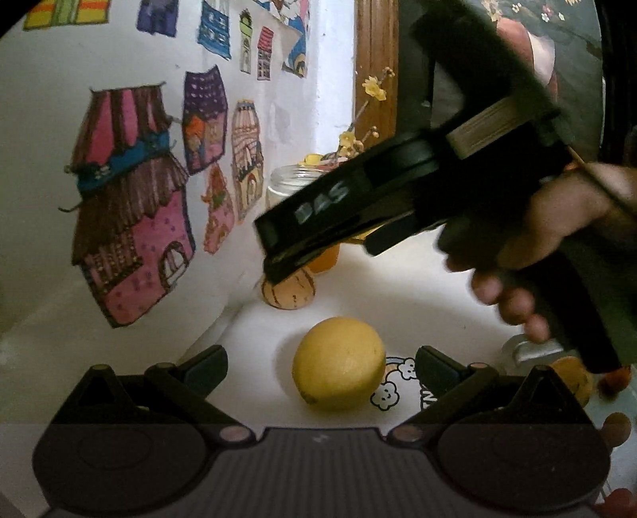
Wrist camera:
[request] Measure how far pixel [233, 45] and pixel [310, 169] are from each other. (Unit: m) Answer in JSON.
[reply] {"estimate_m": 0.174}
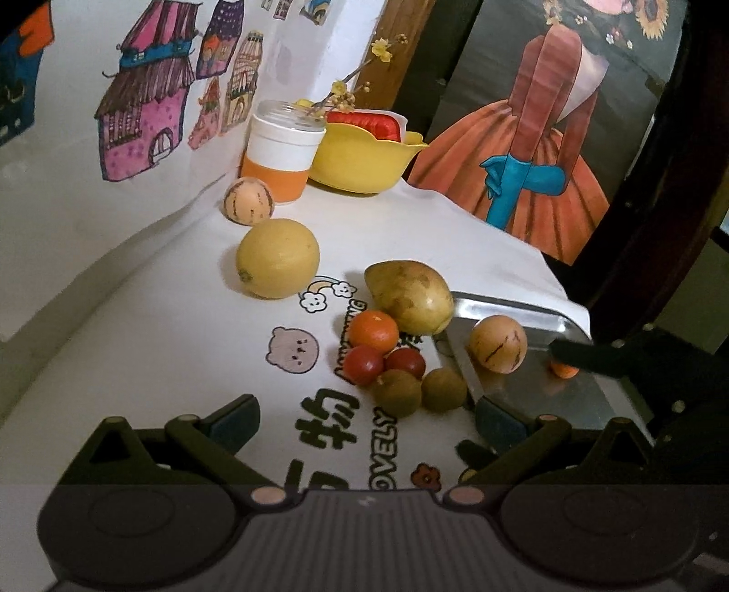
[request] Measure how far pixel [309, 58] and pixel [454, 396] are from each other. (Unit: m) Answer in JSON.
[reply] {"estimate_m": 0.496}
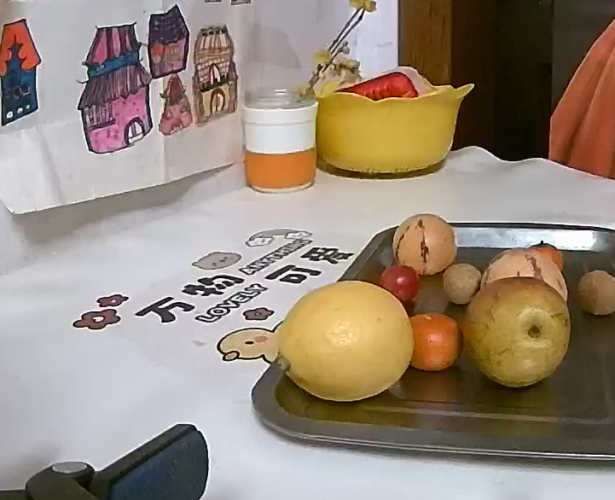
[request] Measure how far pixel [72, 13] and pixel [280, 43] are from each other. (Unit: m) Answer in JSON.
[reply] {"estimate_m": 0.313}
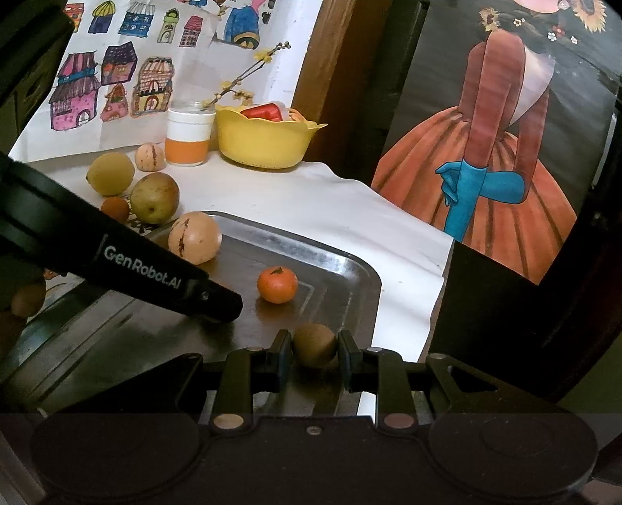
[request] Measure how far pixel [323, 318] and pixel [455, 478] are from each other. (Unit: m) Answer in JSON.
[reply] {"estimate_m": 0.176}
